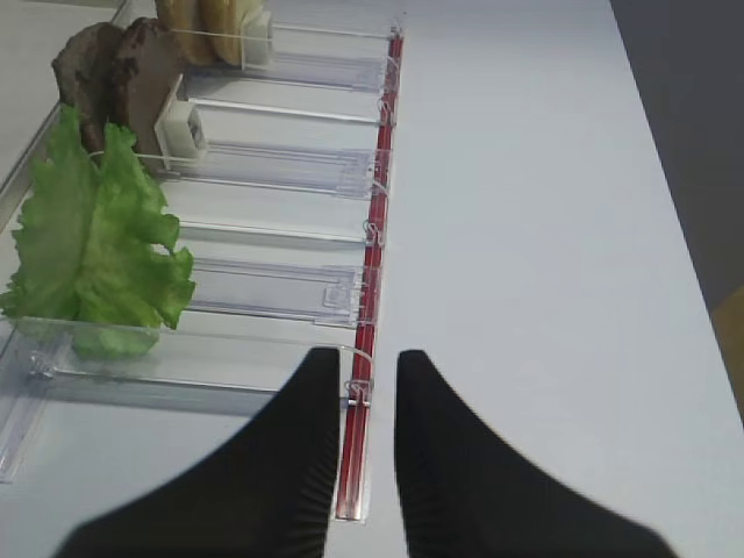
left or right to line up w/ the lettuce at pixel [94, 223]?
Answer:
That's left.
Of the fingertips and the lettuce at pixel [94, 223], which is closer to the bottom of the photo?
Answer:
The fingertips are closer to the bottom edge than the lettuce at pixel [94, 223].
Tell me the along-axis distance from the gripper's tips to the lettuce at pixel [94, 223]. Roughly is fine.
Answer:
Still 6 inches.
